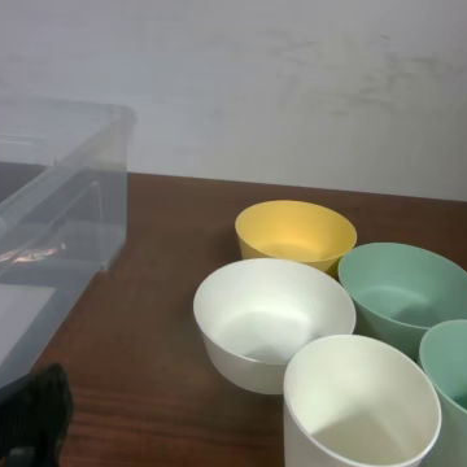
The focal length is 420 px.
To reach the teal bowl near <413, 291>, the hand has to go right.
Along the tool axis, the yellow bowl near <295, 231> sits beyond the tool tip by 35.8 cm.
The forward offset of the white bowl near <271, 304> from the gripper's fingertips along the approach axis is 23.4 cm.
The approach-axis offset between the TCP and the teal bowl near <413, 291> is 27.5 cm.
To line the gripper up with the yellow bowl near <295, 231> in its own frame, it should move 2.3 cm to the right and 12.4 cm down.
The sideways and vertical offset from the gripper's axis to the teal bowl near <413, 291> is 13.4 cm to the right and 14.9 cm down.
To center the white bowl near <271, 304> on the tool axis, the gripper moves 0.2 cm to the left and 13.7 cm down.
